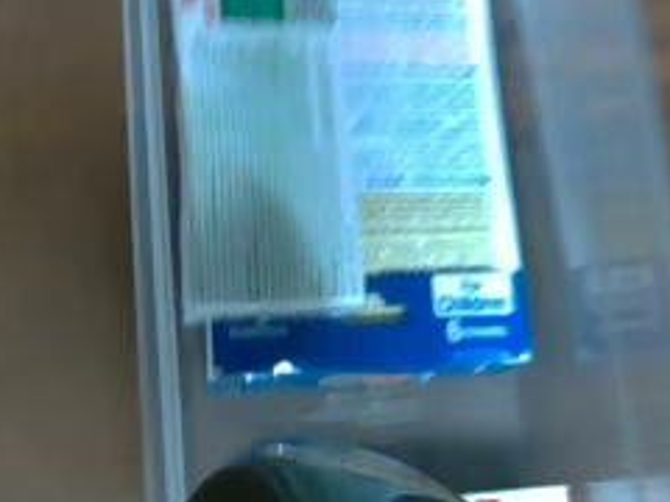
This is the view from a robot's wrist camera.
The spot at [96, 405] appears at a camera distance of 0.29 m.
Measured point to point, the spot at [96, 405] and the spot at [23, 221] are 0.07 m apart.
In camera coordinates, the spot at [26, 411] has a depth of 0.28 m.
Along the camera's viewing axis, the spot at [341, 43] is 0.27 m out.
